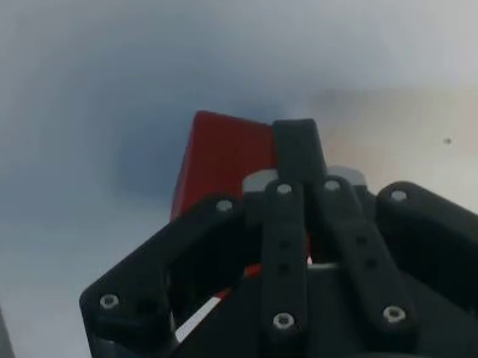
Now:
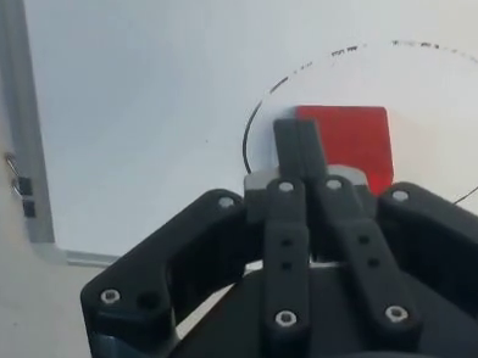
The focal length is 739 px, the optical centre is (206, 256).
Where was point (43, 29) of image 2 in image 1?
[23, 339]
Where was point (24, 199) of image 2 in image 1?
out of view
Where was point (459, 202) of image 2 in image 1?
out of view
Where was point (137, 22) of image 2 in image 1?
hidden
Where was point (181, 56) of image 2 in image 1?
out of view
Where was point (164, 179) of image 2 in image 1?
out of view
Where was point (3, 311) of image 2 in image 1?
out of view
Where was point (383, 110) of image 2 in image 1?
out of view
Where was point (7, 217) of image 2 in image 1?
out of view
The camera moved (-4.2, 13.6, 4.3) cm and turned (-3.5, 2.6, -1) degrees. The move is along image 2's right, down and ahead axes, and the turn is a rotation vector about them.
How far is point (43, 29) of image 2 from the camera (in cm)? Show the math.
In image 1: (23, 339)
Lens distortion: small
Without the rotation = (23, 339) rotated by (3.5, -2.6, 1) degrees = (-13, 291)
Disparity in y = 291 - 29 = 262 px
Pixels from centre = 291 - 256 = 35 px
Depth = (focal length · move down - pixels from centre · move ahead) / disparity = (739 · 13.6 - 35 · 4.3) / 262 = (10050.4 - 150.5) / 262 = 9899.9 / 262 = 37.8 cm
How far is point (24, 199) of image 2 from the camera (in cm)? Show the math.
In image 1: out of view, so can't triangulate
Estimated depth ≈ 48.7 cm
